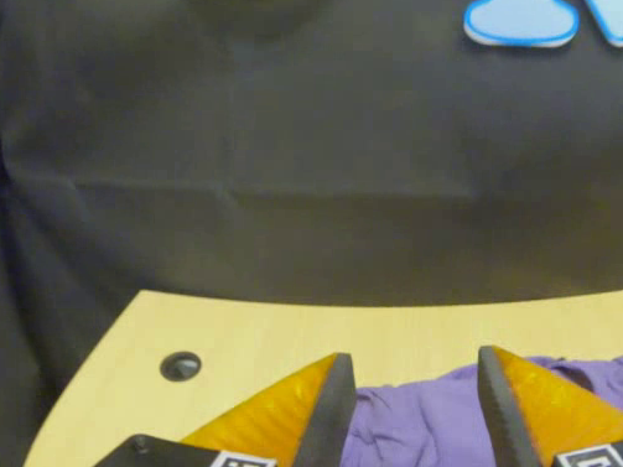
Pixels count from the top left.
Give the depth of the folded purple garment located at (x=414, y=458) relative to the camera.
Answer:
roughly 0.296 meters
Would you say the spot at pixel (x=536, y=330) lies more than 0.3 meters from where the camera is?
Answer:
yes
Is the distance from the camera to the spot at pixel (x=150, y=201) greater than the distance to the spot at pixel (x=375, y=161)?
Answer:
yes
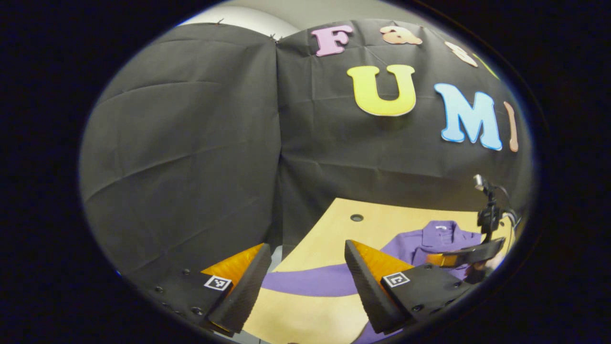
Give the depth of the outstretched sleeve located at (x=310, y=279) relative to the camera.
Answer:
roughly 0.321 meters
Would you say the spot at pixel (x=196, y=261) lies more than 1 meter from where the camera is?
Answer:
no
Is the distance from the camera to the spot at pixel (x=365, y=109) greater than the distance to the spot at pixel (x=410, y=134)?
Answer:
yes
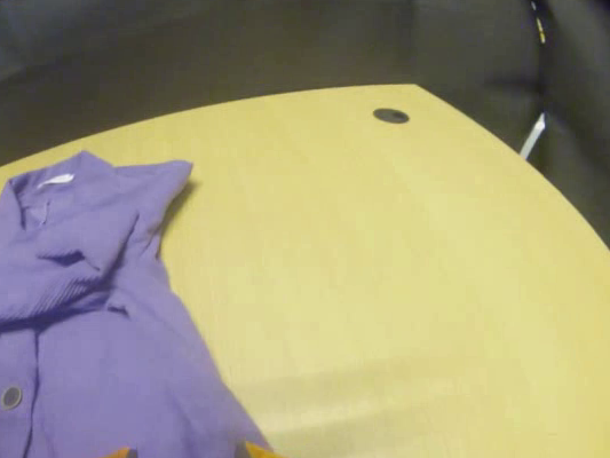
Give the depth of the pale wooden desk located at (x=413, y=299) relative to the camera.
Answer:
roughly 0.270 meters
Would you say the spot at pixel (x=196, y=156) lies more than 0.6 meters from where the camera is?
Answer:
no
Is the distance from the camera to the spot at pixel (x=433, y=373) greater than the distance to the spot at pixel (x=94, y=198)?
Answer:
no
